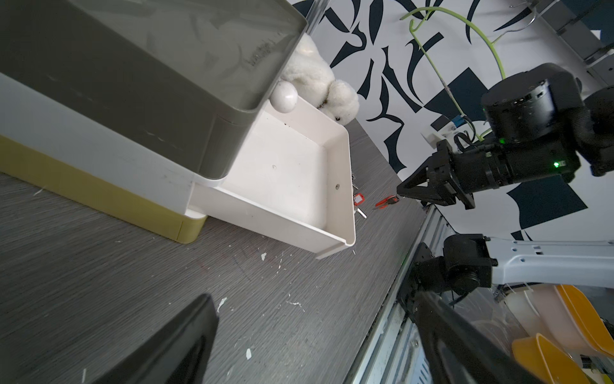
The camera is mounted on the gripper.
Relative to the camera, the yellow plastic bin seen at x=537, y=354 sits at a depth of 51.4 cm.
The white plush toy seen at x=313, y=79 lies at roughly 46.5 cm from the camera.
